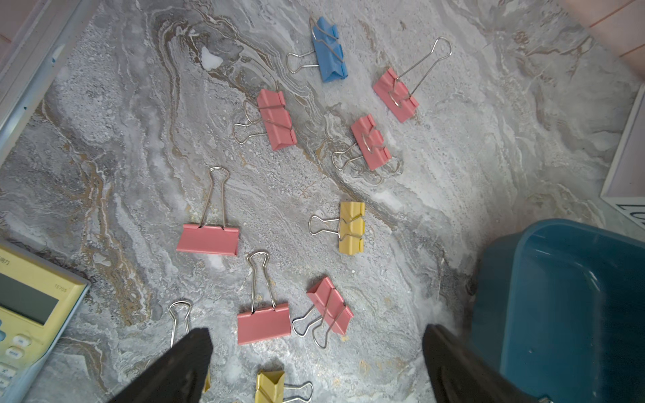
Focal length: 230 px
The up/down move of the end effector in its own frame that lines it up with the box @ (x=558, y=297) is 13.3 centimeters down.
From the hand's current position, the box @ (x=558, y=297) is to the right.
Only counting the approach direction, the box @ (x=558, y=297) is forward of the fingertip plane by 14.0 centimeters.
